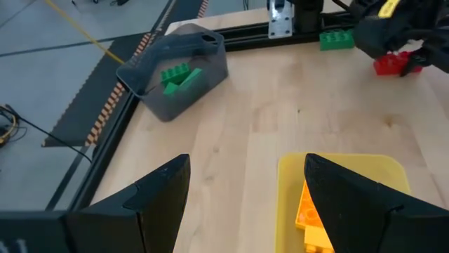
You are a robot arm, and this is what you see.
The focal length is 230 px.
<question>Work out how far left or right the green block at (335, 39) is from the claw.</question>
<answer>Right by 19.8 centimetres.</answer>
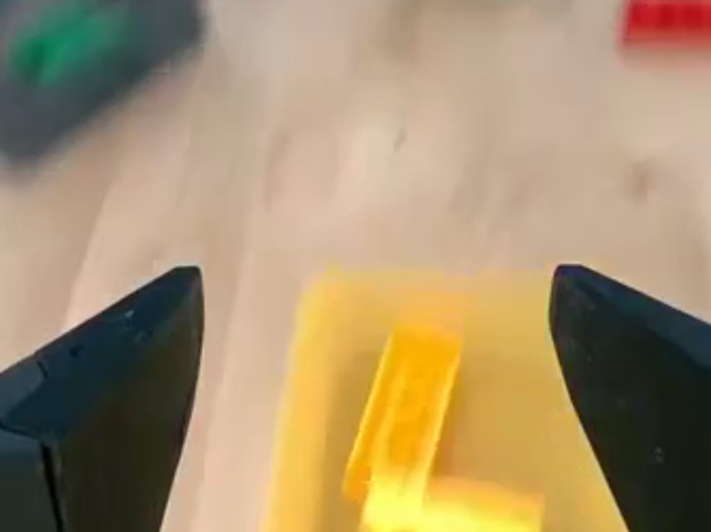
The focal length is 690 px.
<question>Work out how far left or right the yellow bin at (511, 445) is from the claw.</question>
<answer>Right by 7.4 centimetres.</answer>
